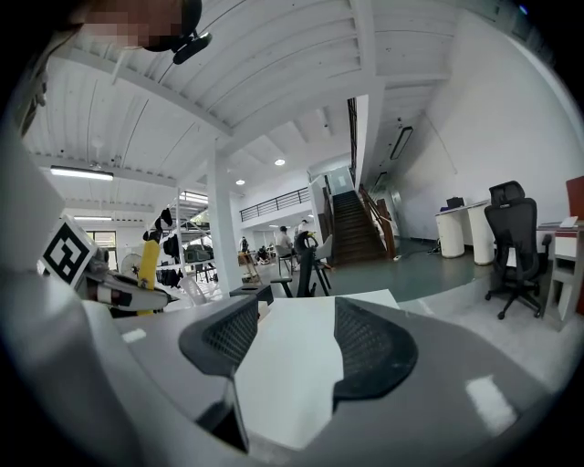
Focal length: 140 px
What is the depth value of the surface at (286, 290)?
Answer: ~1.40 m
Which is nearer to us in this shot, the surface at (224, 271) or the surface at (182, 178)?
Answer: the surface at (224, 271)
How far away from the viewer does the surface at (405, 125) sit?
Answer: ~1.94 m
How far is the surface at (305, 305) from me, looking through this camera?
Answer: ~0.60 m
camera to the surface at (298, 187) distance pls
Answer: ~6.17 m
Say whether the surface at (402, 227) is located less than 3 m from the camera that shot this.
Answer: no
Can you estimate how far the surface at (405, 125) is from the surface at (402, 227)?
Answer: ~3.60 m
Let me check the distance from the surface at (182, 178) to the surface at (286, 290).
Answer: ~2.93 m
